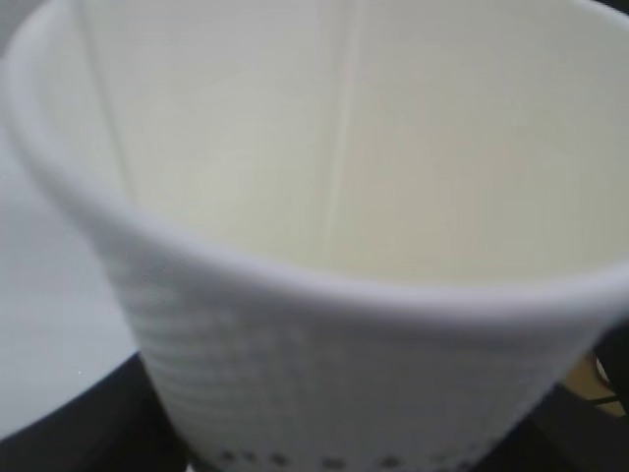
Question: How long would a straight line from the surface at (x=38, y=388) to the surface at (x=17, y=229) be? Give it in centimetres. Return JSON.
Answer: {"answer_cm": 11.9}

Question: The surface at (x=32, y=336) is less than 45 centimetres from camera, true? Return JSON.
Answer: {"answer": true}

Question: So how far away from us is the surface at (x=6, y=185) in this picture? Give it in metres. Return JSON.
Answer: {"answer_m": 0.325}

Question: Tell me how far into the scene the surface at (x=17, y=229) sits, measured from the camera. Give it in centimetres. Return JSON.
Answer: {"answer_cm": 29.1}

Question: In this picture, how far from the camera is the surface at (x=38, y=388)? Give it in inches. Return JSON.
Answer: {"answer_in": 8.3}

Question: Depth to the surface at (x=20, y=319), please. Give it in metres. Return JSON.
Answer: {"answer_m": 0.239}

